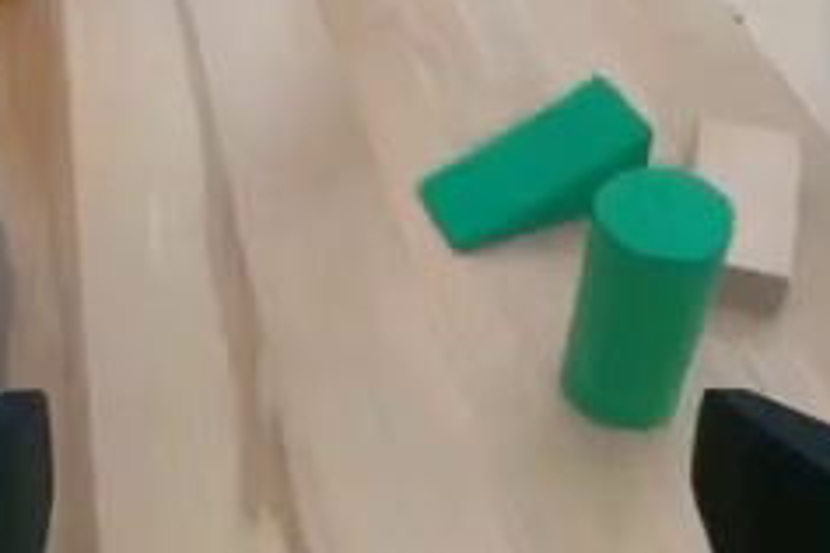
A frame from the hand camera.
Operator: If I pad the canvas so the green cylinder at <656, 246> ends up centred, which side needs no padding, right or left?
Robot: left
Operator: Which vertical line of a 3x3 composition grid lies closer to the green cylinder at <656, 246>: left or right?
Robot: right
